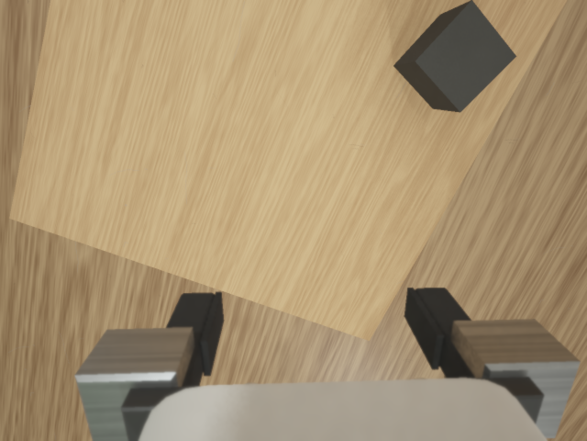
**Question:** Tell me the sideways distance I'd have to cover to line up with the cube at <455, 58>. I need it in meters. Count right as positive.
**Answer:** 0.078

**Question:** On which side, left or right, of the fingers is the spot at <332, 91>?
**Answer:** right

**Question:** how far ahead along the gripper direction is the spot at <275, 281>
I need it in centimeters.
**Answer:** 12.9

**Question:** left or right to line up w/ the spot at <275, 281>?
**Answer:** left

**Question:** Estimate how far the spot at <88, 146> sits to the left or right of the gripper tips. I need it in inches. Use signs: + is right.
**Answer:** -5.2

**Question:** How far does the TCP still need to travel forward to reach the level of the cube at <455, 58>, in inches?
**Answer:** 3.7

